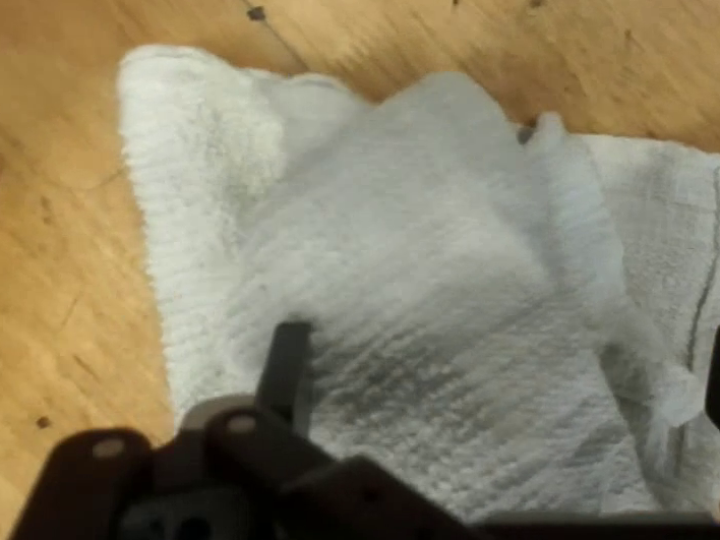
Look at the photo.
Input: From the camera, how far is the spot at <695, 529>?
Options: 9.5 cm | 5.9 cm
Output: 9.5 cm
Input: closer one? the spot at <432, 208> / the spot at <646, 200>
Options: the spot at <646, 200> | the spot at <432, 208>
Output: the spot at <432, 208>
Input: Compute the depth of the spot at <462, 309> in camera coordinates.
Options: 16.8 cm | 8.5 cm
Output: 16.8 cm
Input: the depth at the spot at <337, 244>?
Options: 9.9 cm | 5.6 cm | 17.5 cm | 30.7 cm
Output: 17.5 cm
Input: Give an estimate of the distance between the spot at <695, 529> and the spot at <646, 200>.
Options: 23.1 cm | 7.7 cm | 13.4 cm
Output: 13.4 cm
Input: Depth estimate for the spot at <139, 164>, please.
Options: 20.4 cm | 9.8 cm | 87.9 cm | 42.3 cm
Output: 20.4 cm
Input: Find out if the spot at <510, 318> is farther than 30 cm from the camera
Options: Yes | No
Output: No
